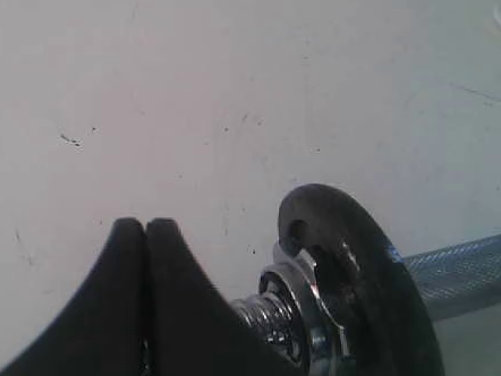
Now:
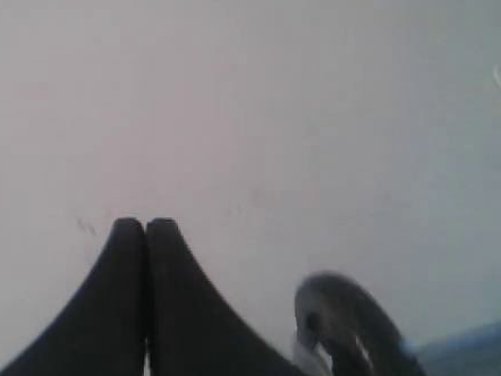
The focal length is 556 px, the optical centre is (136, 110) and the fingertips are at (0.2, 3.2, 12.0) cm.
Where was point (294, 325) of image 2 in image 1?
[276, 235]
